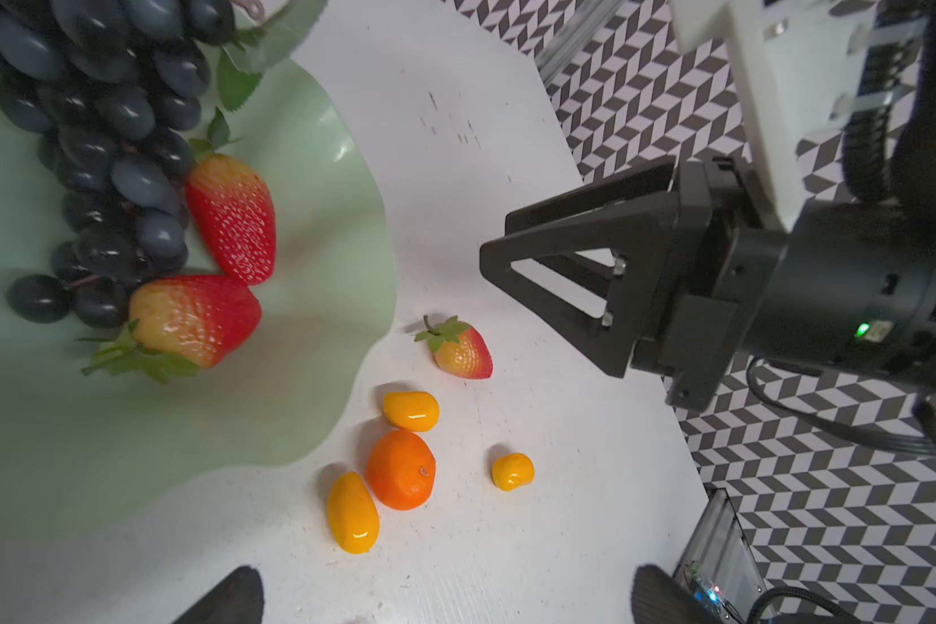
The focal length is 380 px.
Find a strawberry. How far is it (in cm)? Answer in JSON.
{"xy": [230, 203], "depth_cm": 17.7}
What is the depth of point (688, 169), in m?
0.143
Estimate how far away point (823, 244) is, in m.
0.122
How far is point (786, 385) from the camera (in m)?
0.527
